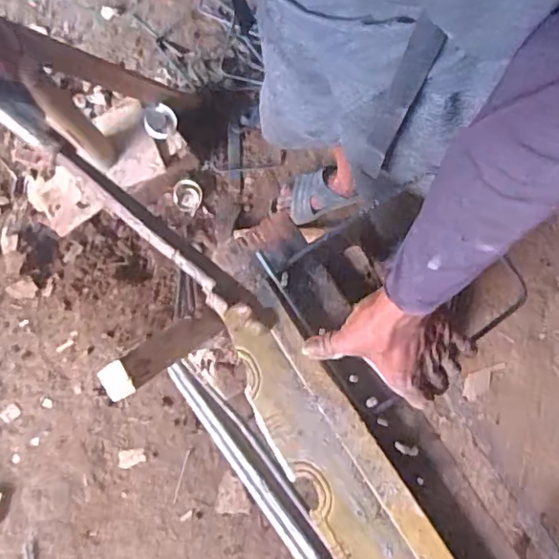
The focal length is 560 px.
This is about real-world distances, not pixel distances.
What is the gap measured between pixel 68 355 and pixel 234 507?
507mm

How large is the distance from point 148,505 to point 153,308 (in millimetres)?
427

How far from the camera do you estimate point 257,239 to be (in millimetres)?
597

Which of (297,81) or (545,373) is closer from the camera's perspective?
(297,81)

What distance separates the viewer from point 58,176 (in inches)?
53.75

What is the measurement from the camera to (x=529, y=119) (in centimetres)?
31.9

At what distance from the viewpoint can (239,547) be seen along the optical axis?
124.3cm

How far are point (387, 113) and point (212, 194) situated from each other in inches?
38.87

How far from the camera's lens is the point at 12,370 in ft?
4.384

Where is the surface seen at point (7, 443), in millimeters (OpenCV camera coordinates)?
(-608, 364, 1314)

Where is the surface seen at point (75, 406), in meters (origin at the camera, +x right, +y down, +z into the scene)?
(-0.455, 0.281, 1.307)

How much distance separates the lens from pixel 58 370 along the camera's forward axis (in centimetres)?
132.6

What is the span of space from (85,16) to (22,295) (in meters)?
0.831

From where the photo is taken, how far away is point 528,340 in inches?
54.69

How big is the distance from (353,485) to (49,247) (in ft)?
3.645

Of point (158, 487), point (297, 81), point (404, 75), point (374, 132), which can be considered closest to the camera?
point (404, 75)

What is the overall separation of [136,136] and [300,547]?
3.241ft

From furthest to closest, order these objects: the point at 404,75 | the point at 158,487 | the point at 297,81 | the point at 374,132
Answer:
the point at 158,487, the point at 297,81, the point at 374,132, the point at 404,75

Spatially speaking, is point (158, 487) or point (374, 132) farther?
point (158, 487)

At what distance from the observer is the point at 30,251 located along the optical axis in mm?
1397

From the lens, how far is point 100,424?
1.297 meters

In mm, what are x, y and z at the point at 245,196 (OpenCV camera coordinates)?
(-88, -221, 1470)

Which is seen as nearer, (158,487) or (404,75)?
(404,75)
